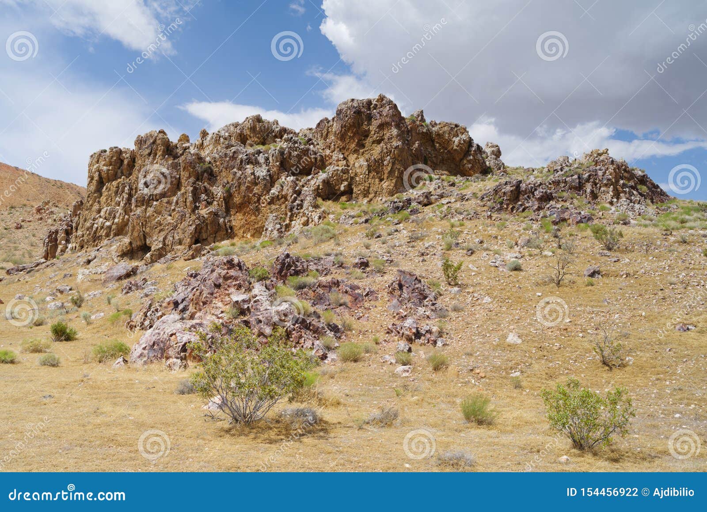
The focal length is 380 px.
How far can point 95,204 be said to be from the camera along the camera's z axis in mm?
34688

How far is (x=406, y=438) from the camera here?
6504 millimetres

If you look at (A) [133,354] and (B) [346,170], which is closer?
(A) [133,354]

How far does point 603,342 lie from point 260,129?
3104cm

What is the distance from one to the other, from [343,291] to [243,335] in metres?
7.24

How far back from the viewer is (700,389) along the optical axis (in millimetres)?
8438

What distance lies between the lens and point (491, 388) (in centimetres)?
956

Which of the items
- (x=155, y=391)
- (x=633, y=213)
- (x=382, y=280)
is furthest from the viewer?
(x=633, y=213)

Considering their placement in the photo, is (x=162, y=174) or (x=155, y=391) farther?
(x=162, y=174)

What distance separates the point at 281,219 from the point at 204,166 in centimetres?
877

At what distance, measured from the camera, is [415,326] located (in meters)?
12.3

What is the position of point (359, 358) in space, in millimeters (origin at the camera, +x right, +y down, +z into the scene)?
(177, 3033, 11367)

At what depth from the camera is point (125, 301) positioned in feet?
69.2

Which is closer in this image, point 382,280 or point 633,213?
point 382,280

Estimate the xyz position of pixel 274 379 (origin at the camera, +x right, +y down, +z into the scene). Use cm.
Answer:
(-145, 227, 706)

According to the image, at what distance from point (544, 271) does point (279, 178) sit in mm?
21930

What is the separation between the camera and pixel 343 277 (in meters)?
16.6

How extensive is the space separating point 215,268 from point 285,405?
786cm

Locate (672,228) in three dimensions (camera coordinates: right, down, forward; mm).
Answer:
(14405, -1226, 17297)

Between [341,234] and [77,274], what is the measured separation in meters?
20.8

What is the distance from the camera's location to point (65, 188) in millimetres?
75062

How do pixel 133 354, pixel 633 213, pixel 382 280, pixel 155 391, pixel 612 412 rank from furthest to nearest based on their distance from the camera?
1. pixel 633 213
2. pixel 382 280
3. pixel 133 354
4. pixel 155 391
5. pixel 612 412

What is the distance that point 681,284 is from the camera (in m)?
12.7
